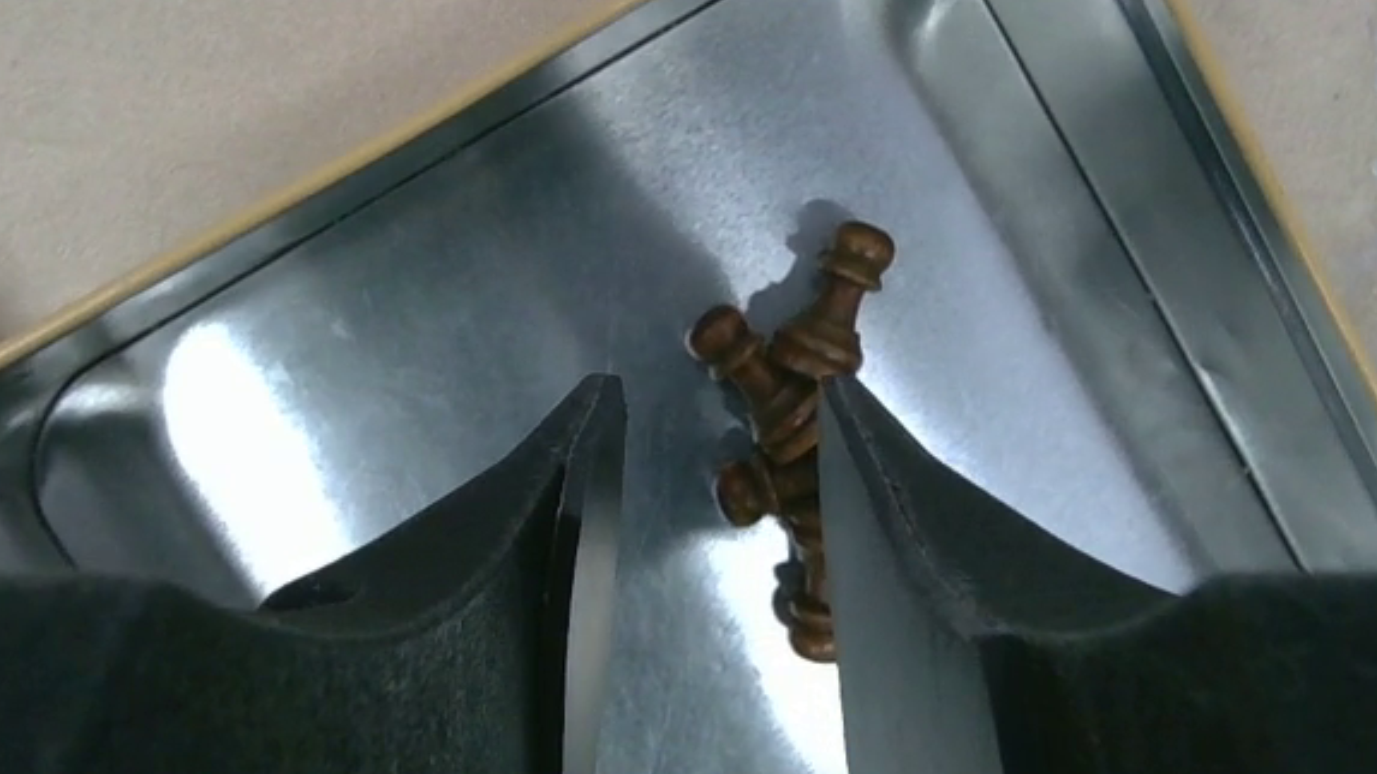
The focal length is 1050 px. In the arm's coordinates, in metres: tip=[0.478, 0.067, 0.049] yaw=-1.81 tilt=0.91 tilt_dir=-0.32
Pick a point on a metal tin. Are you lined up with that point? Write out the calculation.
Metal tin: pixel (911, 66)
Spot straight below the gripper: (702, 378)
Gap right in the picture ~ 0.037 m
Gap up in the picture ~ 0.055 m
Picture right, in the arm's axes = (cos(yaw), sin(yaw)) = (cos(-1.81), sin(-1.81)) = (-0.237, -0.972)
Picture up, in the arm's axes = (-sin(yaw), cos(yaw)) = (0.972, -0.237)
Move = gap right * picture right + gap up * picture up = 0.037 * (-0.237, -0.972) + 0.055 * (0.972, -0.237) = (0.045, -0.049) m
New position = tip + move = (0.478, 0.067) + (0.045, -0.049) = (0.523, 0.018) m
Distance to move = sqrt(0.045**2 + (-0.049)**2) = 0.067 m
Lined up (within 0.02 m)? 0.067 >= 0.02, so no
